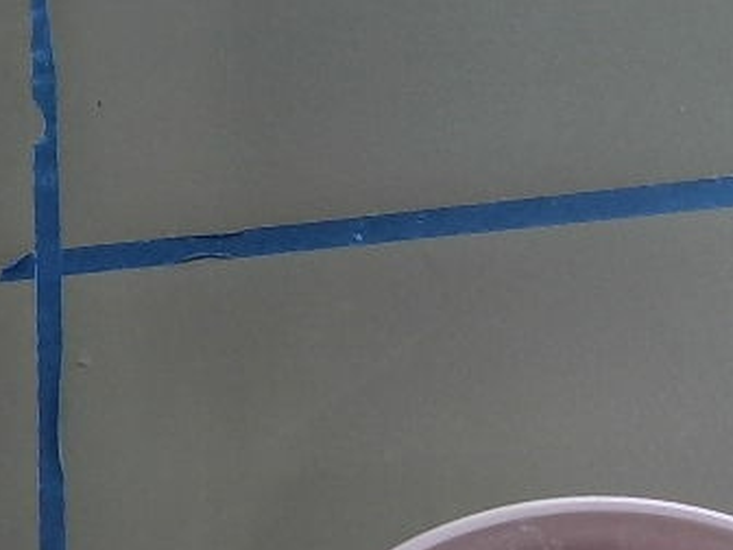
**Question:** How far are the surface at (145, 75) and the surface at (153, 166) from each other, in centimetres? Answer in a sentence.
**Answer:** From the surface at (145, 75) to the surface at (153, 166) it is 3.5 centimetres.

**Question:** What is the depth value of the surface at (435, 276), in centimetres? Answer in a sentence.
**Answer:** Along the camera's viewing axis, the surface at (435, 276) is 34.8 centimetres out.

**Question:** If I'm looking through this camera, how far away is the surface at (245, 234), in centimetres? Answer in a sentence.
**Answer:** Relative to the camera, the surface at (245, 234) sits at a depth of 36.1 centimetres.

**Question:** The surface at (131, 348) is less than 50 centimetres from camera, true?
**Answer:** Yes.

